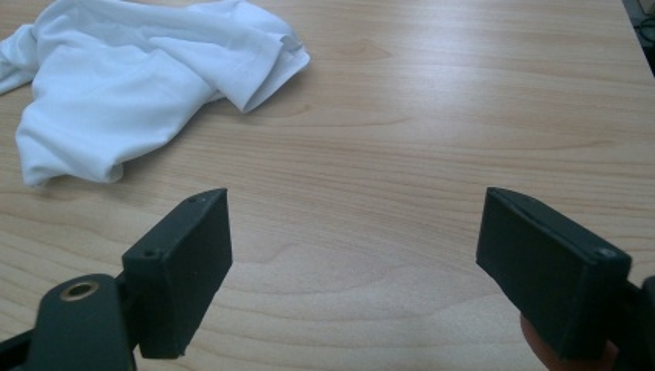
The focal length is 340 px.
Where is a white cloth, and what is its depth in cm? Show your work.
Location: (128, 62)
Endpoints: (34, 93), (283, 82)
Span in the image = sqrt((283 - 34)^2 + (93 - 82)^2) = 249 px
Physical span ≈ 15.8 cm
Depth = focal length * physical span / span in the image = 340 * 15.8 / 249 = 21.6 cm
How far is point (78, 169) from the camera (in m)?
0.188
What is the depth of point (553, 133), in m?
0.196
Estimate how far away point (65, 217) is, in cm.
19.0
